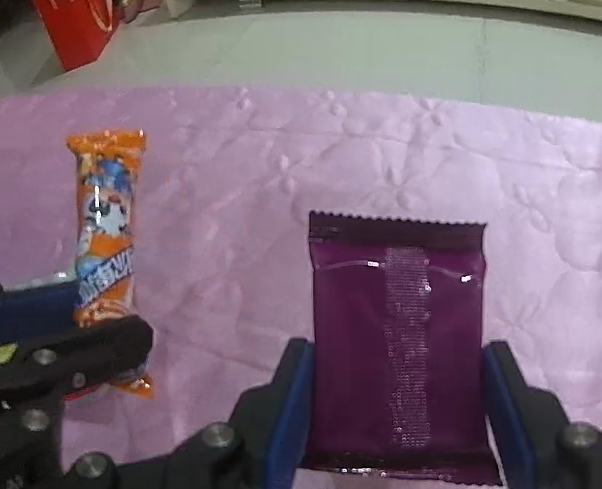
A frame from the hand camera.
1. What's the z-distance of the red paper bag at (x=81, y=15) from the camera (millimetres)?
Roughly 1342 millimetres.
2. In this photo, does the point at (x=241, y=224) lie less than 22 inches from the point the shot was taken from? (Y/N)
Y.
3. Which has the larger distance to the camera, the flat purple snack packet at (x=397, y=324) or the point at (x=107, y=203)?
The point at (x=107, y=203).
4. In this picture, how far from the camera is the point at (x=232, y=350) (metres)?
Roughly 0.212 metres.
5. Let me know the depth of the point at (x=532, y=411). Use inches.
Roughly 3.1 inches.
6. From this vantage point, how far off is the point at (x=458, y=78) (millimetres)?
Roughly 995 millimetres.
